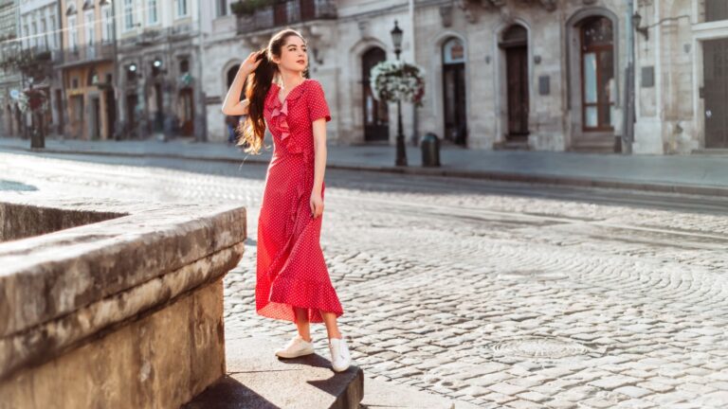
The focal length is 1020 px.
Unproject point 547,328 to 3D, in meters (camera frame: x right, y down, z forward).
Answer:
(1.07, 0.73, 5.95)

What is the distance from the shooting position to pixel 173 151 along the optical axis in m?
34.2

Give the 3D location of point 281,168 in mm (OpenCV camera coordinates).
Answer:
(-371, -159, 4574)

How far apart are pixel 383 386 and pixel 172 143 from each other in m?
37.8

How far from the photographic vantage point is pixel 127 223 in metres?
3.29

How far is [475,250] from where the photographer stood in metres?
9.29

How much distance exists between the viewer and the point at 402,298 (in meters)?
7.04

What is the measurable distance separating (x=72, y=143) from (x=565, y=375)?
1505 inches

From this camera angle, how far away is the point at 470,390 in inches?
187

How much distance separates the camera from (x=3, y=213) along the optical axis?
14.9 ft

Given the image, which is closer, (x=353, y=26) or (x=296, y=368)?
(x=296, y=368)

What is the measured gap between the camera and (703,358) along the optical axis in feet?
17.0

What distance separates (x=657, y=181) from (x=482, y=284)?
918 cm

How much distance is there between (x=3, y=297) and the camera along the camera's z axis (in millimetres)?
2201

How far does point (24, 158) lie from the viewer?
2950 centimetres

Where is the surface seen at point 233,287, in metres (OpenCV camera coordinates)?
(-0.99, 0.63, 7.77)

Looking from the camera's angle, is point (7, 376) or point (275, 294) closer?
point (7, 376)

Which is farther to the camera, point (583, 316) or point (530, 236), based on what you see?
point (530, 236)

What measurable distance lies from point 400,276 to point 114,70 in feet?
122

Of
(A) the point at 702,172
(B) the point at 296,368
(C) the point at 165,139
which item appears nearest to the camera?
(B) the point at 296,368

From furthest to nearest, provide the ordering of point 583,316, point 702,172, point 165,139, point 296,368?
point 165,139
point 702,172
point 583,316
point 296,368

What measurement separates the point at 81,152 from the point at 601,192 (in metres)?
23.1

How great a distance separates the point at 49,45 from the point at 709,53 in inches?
632
